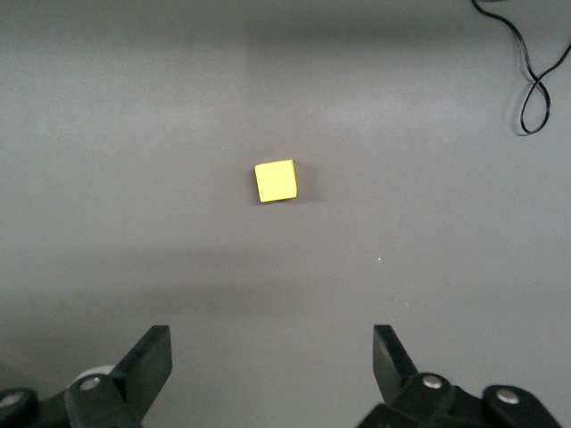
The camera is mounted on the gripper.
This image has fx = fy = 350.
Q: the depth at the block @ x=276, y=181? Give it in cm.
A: I'd say 46.3cm.
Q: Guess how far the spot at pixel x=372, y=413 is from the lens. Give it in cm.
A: I'd estimate 8.5cm.
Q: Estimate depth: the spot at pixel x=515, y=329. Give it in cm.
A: I'd estimate 53.7cm.
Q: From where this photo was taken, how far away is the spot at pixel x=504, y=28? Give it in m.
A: About 0.462m from the camera.
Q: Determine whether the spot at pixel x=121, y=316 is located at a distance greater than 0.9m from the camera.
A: no
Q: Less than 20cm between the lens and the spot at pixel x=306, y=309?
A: no
